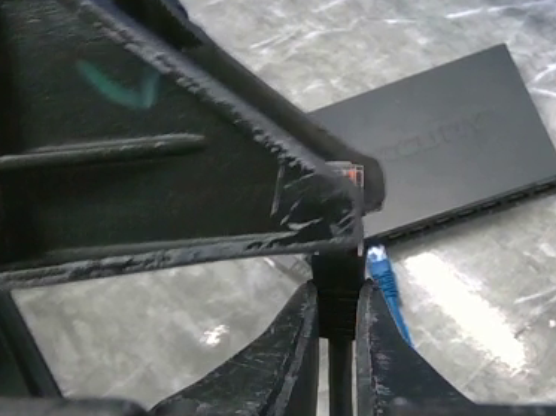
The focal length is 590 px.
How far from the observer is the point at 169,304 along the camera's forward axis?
394 millimetres

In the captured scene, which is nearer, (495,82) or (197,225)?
(197,225)

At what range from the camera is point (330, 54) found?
1.425ft

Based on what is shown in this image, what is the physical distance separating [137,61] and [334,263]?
62mm

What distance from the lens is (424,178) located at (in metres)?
0.338

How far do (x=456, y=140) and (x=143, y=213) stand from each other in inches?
10.17

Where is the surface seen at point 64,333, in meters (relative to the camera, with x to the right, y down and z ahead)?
(-0.142, 0.085, 0.414)

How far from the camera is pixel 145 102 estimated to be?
0.396 ft

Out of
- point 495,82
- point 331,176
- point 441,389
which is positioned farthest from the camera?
point 495,82

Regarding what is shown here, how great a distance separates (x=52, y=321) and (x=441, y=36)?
33.4 centimetres

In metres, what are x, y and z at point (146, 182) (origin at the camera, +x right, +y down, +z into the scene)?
(-0.026, -0.005, 0.123)

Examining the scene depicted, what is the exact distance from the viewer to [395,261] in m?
0.349

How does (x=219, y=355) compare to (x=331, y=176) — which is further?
(x=219, y=355)

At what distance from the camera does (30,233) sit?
12.9cm

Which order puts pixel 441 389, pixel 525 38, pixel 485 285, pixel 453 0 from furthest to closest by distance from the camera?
pixel 453 0, pixel 525 38, pixel 485 285, pixel 441 389

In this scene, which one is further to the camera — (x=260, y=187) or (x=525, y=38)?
(x=525, y=38)

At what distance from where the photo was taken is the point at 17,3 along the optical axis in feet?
0.400

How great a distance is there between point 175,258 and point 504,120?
271 millimetres

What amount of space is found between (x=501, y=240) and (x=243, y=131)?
256 millimetres

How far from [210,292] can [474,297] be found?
0.167 metres

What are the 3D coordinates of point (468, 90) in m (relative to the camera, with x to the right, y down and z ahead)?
(0.117, -0.073, 0.352)

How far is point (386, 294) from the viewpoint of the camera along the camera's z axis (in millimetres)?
326

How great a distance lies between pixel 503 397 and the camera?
296mm
